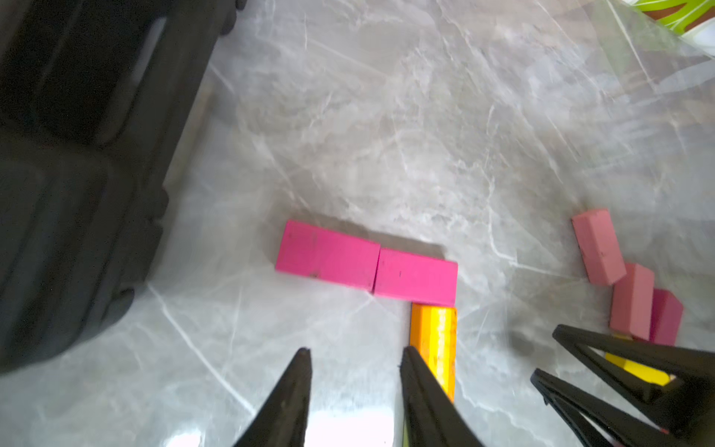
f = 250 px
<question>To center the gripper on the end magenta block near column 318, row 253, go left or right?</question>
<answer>Left</answer>
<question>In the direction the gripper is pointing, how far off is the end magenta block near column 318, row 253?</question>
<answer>6 cm</answer>
